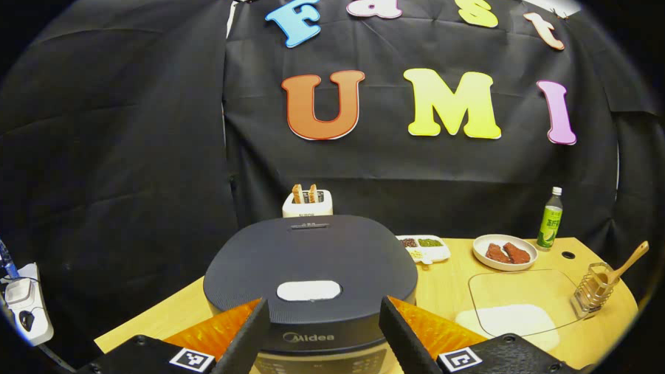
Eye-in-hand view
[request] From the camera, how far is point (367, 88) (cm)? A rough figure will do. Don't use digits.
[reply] Eighty-one centimetres
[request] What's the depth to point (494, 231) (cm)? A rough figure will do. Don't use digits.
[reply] Seventy-four centimetres
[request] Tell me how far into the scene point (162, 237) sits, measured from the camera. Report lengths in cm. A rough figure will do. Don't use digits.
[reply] Sixty-nine centimetres
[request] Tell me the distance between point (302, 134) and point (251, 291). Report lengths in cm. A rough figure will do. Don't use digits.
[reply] Seventy-eight centimetres
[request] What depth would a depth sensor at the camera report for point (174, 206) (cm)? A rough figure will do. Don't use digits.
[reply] Seventy-three centimetres
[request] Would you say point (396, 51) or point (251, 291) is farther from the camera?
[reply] Point (396, 51)
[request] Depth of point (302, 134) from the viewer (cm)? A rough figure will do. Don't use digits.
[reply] Eighty-seven centimetres
